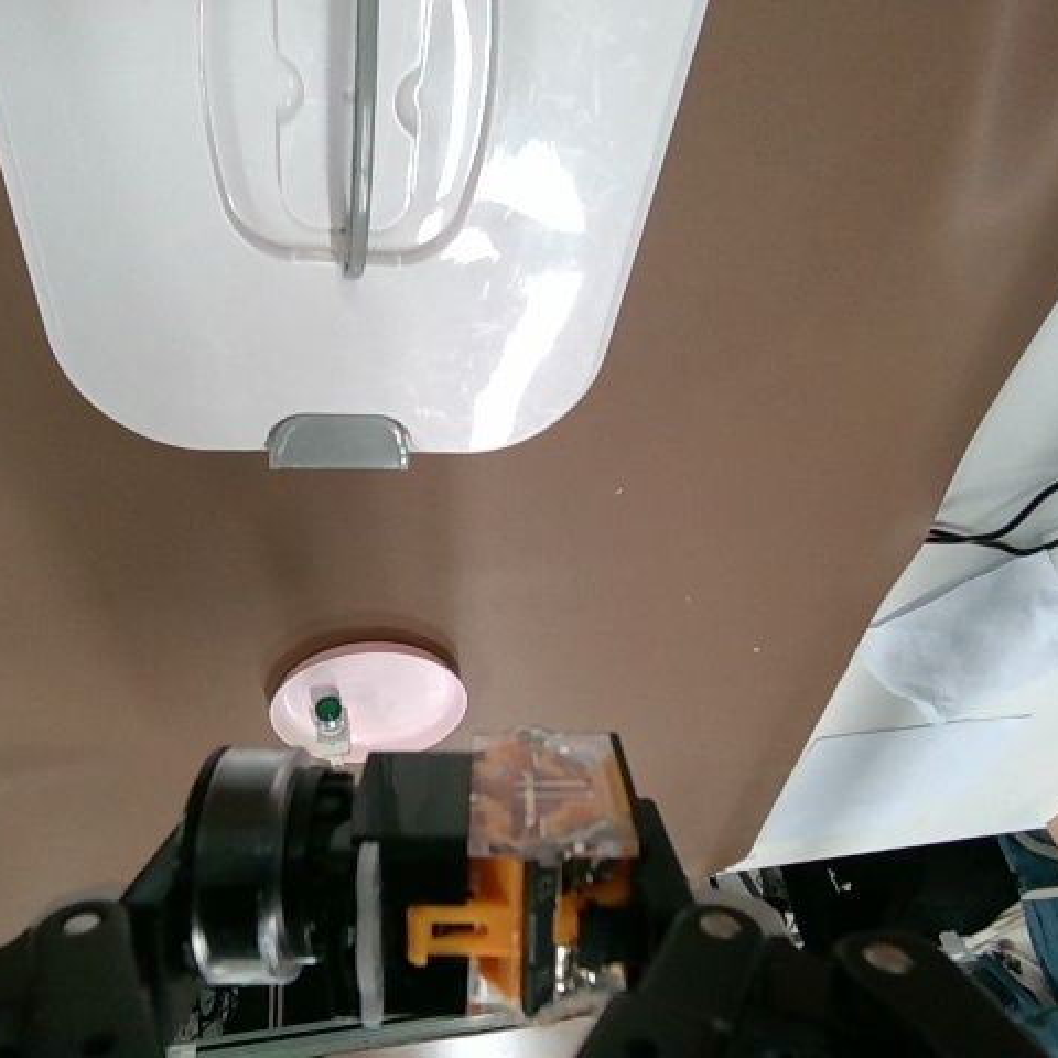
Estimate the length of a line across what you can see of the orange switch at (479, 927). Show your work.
Actual size ~ 1.5 cm
Edges: (408, 925), (520, 929)
Apparent size = sqrt((520 - 408)**2 + (929 - 925)**2) = 112 px
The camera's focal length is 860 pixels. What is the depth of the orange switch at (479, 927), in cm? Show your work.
Depth = focal length * actual size / apparent size = 860 * 1.5 / 112 = 11.5 cm
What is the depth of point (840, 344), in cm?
58.9
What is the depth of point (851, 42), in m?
0.445
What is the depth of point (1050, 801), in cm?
130.7
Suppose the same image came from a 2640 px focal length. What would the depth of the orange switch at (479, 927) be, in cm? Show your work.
Depth = focal length * actual size / apparent size = 2640 * 1.5 / 112 = 35.4 cm
